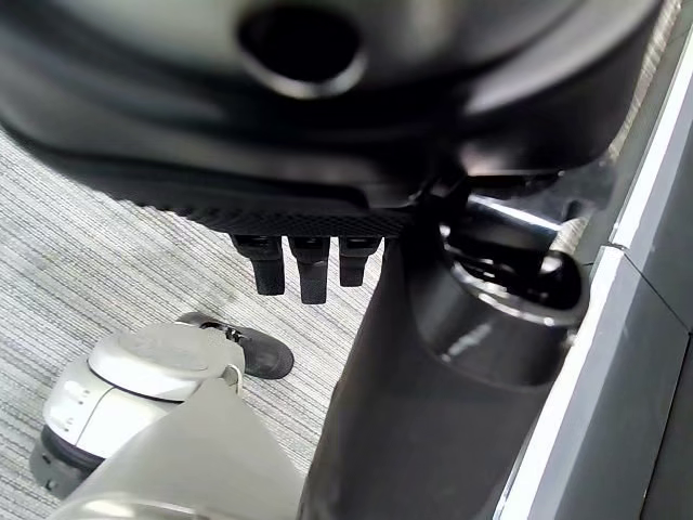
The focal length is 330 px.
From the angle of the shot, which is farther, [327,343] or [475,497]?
[327,343]

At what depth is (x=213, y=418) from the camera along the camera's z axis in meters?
0.178

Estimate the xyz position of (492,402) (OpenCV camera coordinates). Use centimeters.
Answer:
(2.8, 2.8, 7.3)

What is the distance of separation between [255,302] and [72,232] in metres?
0.265

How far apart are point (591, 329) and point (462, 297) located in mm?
643

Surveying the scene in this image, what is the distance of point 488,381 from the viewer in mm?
71

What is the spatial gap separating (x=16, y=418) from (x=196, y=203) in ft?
2.009

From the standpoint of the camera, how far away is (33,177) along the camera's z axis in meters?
0.442

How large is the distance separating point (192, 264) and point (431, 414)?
1.700 ft

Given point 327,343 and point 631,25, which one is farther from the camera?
point 327,343

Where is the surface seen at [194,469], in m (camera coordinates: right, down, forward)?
(-0.066, 0.076, 0.129)

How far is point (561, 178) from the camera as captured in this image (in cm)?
6.9

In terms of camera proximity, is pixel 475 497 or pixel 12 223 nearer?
pixel 475 497

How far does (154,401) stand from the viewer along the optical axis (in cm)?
20.5

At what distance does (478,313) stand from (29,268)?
23.88 inches

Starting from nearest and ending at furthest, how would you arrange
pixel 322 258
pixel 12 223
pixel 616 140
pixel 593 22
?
1. pixel 593 22
2. pixel 322 258
3. pixel 12 223
4. pixel 616 140

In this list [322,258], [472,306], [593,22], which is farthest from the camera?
[322,258]

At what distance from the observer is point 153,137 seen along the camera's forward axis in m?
0.055

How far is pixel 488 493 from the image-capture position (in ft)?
0.267

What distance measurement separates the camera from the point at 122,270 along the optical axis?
0.481 metres

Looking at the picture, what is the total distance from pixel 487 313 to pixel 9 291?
621mm

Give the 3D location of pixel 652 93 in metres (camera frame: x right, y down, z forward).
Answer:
(0.744, -0.465, 0.840)

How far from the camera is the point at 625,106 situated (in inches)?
2.32
